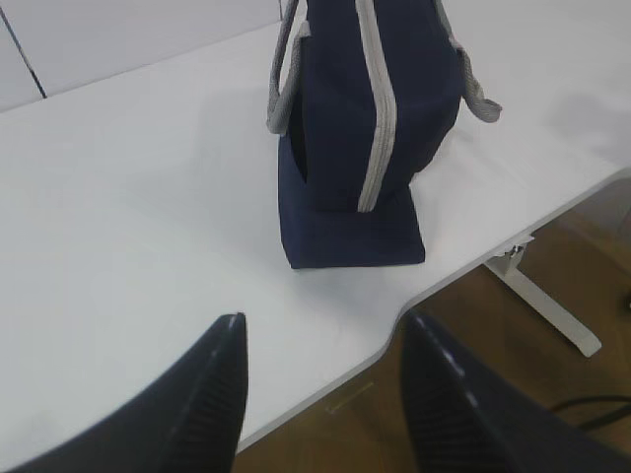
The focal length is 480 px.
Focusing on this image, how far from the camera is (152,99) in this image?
638 millimetres

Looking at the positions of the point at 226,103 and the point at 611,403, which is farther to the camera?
the point at 611,403

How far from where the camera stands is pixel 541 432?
7.0 cm

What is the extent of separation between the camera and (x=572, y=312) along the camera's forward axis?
1239 mm

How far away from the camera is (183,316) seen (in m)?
0.414

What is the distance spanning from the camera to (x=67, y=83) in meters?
0.637

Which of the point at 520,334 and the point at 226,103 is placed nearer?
the point at 226,103

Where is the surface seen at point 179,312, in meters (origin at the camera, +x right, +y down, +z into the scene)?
(-0.119, 0.077, 0.416)

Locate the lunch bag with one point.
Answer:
[365, 129]

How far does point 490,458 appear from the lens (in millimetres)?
65

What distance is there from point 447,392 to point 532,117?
631 mm

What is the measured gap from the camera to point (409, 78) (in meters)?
0.333

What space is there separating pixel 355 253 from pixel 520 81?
1.399ft

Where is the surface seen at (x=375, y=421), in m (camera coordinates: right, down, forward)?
(0.122, 0.428, 1.050)

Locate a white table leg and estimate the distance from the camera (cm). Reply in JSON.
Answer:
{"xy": [542, 306], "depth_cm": 122.6}

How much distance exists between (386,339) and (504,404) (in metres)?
0.334

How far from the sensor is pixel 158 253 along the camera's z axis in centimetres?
46.0

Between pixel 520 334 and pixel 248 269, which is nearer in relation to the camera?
pixel 248 269

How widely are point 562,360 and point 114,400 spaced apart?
1090mm
